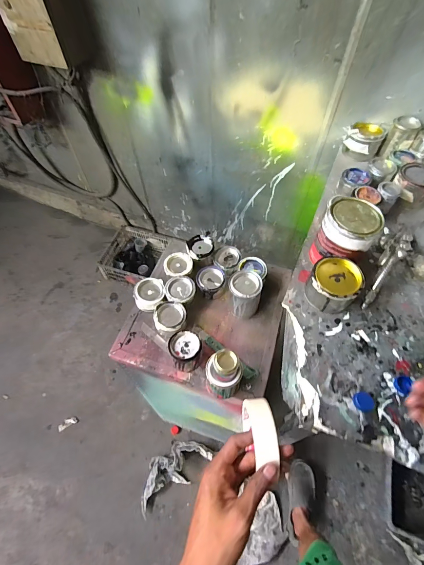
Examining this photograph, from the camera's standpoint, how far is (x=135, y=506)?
1.203m

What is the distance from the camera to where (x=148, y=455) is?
129.5 cm

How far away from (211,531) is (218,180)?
4.059 feet

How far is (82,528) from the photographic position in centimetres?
116.8

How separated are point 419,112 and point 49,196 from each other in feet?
7.006

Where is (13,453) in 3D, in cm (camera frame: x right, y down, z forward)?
(-87.0, 75.2, 130.9)

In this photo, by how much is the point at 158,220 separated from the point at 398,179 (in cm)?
125.2

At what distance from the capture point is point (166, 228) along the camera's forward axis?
1.748 metres

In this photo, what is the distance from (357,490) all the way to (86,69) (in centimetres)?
195.4

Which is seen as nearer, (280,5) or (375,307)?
(375,307)

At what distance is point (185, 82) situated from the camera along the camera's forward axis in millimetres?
1003

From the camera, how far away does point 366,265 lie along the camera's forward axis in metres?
0.680

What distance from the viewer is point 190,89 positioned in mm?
1018

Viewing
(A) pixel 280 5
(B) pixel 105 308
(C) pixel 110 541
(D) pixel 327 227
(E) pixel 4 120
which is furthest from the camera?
(B) pixel 105 308

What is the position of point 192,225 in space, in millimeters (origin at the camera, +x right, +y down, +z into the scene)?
(-110, -315, 1653)

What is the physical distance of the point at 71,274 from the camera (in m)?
1.867

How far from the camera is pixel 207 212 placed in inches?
59.98

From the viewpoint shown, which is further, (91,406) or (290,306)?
(91,406)

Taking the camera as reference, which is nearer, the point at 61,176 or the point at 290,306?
the point at 290,306

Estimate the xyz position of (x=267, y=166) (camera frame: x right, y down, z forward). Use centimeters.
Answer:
(21.3, -44.6, 115.0)

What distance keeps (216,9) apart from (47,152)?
1.221m

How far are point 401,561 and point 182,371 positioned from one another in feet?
4.031

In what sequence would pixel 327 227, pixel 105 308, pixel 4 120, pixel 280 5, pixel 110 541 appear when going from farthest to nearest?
pixel 105 308, pixel 4 120, pixel 110 541, pixel 280 5, pixel 327 227
